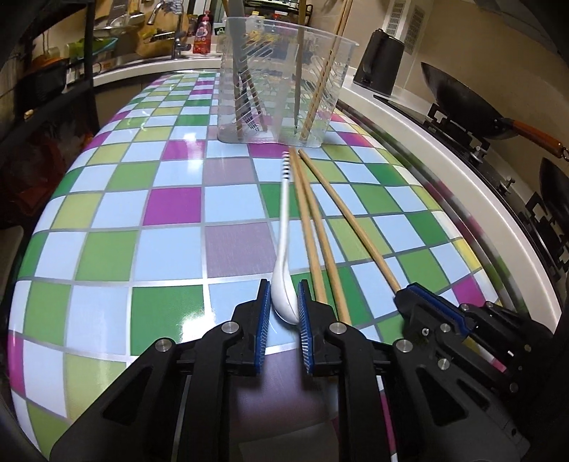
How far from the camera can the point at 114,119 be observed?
247 mm

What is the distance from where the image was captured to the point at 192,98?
0.347m

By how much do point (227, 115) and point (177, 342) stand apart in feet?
0.758

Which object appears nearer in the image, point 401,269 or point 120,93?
point 401,269

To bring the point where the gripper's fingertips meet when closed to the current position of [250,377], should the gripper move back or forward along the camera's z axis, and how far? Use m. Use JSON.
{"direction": "back", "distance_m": 0.037}

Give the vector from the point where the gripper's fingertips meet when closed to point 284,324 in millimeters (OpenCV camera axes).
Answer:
(0, 19, -12)

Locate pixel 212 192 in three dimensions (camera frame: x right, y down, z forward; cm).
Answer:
(-6.3, -3.3, 18.0)

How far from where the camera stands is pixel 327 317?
87 mm

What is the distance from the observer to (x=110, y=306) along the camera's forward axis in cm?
9.5

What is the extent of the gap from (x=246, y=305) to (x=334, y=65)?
25.8cm

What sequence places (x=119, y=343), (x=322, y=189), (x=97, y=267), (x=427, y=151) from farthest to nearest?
(x=427, y=151) > (x=322, y=189) > (x=97, y=267) > (x=119, y=343)

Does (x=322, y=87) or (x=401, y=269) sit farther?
(x=322, y=87)

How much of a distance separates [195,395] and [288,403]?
0.216 ft

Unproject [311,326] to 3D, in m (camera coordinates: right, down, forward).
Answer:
(0.011, 0.038, 0.081)

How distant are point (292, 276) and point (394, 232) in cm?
11.6

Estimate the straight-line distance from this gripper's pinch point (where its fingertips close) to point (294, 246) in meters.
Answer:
0.036

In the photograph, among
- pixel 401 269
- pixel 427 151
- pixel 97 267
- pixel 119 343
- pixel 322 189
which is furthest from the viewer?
pixel 427 151

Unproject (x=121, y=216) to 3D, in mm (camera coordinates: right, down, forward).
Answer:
(-131, -11, 140)

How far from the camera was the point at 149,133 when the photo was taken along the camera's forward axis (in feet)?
0.751

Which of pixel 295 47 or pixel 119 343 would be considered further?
pixel 295 47

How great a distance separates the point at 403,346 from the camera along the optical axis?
0.063m

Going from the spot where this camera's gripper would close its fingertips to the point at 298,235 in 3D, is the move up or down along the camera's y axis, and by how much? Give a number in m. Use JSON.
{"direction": "up", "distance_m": 0.031}

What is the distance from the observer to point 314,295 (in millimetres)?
133

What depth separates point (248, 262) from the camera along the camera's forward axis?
0.141 metres

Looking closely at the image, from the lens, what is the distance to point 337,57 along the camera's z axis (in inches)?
7.32

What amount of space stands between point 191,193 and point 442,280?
240 mm

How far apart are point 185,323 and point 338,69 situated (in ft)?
0.934
